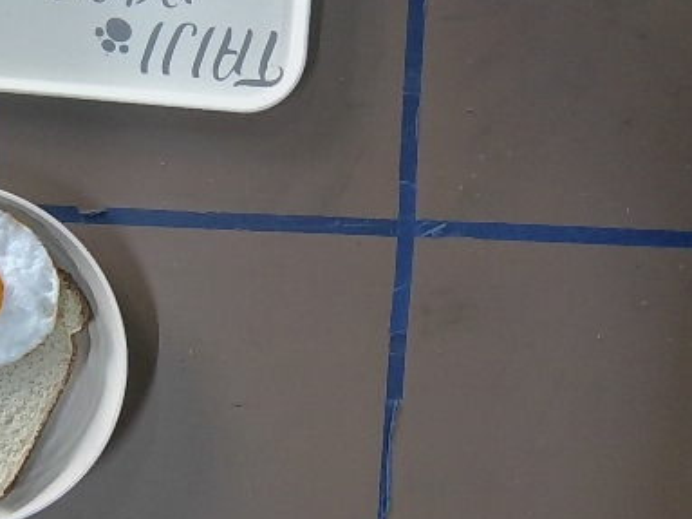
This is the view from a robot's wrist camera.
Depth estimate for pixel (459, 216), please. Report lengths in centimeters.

49.3

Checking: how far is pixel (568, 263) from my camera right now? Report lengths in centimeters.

50.1

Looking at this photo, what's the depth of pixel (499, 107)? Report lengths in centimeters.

49.0

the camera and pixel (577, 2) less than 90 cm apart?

yes

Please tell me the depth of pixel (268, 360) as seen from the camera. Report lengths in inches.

19.3

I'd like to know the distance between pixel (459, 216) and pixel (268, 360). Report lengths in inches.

5.5

